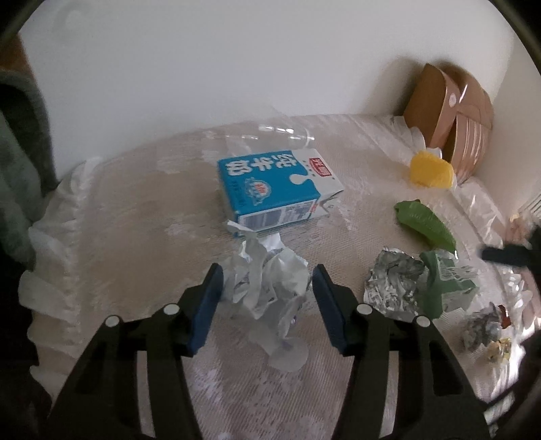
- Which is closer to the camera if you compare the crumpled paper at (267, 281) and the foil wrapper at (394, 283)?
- the crumpled paper
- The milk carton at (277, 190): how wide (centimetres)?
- 7.1 cm
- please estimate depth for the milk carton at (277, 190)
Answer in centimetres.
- 17.0 cm
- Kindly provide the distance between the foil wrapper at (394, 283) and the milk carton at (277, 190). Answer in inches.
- 5.8 in
